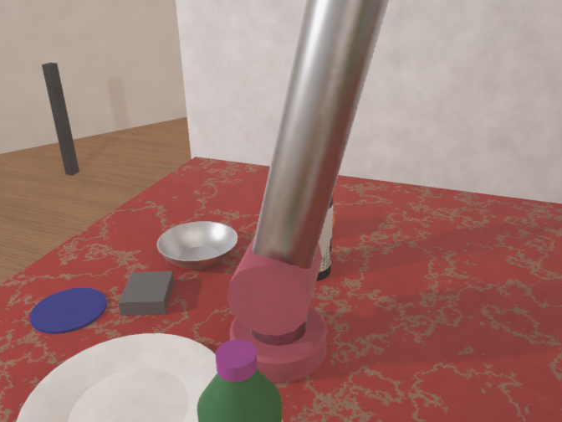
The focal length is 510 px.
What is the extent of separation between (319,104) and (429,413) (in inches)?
13.22

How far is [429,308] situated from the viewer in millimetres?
677

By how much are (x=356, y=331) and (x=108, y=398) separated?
300 mm

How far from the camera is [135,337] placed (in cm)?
61.3

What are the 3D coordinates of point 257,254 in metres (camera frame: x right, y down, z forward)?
(-0.025, 0.046, 0.530)

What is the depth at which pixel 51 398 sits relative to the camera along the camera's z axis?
0.534m

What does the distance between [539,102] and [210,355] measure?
0.729 meters

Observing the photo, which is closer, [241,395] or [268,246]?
[241,395]

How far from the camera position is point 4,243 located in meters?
2.231

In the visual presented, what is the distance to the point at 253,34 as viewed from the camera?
3.415 ft

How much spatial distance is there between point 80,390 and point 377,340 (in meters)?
0.345

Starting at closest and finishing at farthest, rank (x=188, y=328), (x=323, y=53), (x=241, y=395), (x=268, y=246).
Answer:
(x=241, y=395), (x=323, y=53), (x=268, y=246), (x=188, y=328)

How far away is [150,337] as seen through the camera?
61.3 centimetres

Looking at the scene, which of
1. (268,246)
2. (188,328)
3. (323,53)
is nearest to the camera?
(323,53)

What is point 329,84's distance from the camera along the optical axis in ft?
1.401

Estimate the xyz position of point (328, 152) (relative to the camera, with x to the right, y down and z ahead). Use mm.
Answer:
(43, -53, 460)

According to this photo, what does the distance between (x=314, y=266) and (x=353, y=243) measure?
0.956 ft

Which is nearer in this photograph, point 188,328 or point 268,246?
point 268,246

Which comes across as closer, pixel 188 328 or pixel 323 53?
pixel 323 53

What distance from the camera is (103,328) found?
0.653 meters

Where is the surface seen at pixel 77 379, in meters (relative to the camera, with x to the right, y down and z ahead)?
(-0.223, 0.185, 0.560)

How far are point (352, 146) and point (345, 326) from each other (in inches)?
20.13

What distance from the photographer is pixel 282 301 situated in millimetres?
519
